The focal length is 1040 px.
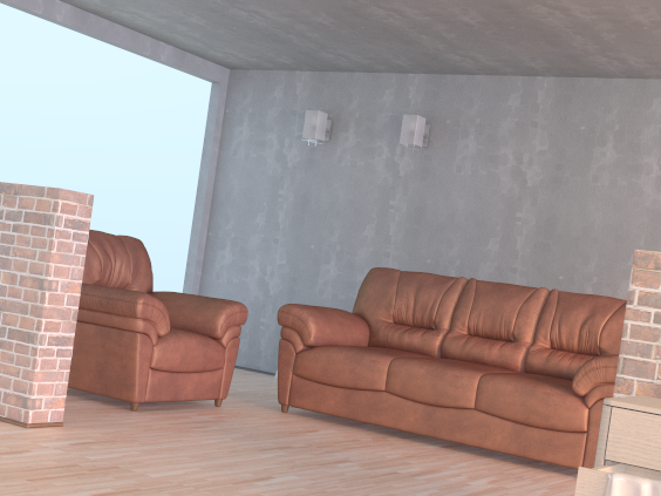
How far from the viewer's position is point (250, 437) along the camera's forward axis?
5119mm

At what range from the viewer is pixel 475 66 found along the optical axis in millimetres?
7389

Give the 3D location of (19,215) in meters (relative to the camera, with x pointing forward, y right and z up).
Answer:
(4.75, -1.39, 0.14)

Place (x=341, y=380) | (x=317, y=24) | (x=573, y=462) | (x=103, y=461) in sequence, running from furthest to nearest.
(x=317, y=24)
(x=341, y=380)
(x=573, y=462)
(x=103, y=461)

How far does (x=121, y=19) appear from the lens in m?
7.66

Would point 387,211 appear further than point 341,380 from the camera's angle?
Yes

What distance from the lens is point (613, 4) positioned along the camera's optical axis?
5450mm

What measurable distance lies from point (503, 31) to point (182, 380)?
111 inches

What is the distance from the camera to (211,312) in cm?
603

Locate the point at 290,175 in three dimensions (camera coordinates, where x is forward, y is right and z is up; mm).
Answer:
(8490, -324, 586)

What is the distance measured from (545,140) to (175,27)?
2.78 m

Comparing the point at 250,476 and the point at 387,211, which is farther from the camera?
the point at 387,211

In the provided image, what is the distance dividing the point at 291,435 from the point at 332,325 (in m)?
1.10

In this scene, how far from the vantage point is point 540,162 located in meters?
7.32

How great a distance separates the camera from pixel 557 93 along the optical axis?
24.0 ft

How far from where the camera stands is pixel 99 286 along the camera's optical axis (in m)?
5.60

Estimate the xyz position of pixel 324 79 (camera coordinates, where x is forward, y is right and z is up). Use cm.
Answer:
(841, -5, 135)

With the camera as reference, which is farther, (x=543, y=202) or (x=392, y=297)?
(x=543, y=202)

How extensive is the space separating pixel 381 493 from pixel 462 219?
12.2 feet

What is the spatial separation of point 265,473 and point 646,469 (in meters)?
1.88

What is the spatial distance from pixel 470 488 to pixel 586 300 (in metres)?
1.94

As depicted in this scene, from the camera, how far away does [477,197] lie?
7560mm

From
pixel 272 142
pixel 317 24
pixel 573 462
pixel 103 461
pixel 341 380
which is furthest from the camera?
pixel 272 142
